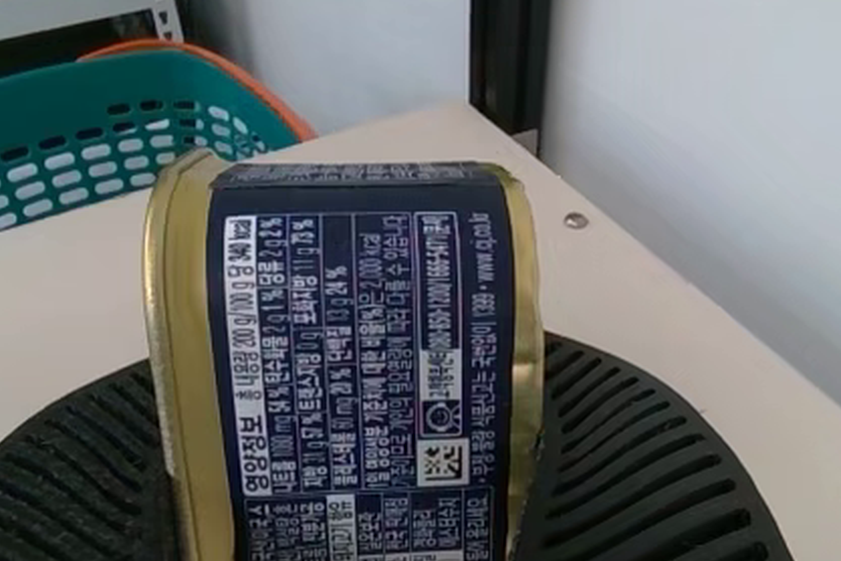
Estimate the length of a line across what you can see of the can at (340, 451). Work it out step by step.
Real size ≈ 4.4 cm
Edges: (169, 463), (537, 438)
Size in the image = √((537 - 169)² + (463 - 438)²) = 369 px
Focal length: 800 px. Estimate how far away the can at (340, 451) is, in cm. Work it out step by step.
Depth = focal length × real size / size in the image = 800 × 4.4 / 369 = 9.5 cm
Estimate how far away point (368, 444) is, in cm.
9.4
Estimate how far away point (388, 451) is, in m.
0.094
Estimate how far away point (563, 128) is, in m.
0.544
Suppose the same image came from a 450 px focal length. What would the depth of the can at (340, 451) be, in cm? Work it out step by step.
Depth = focal length × real size / size in the image = 450 × 4.4 / 369 = 5.4 cm
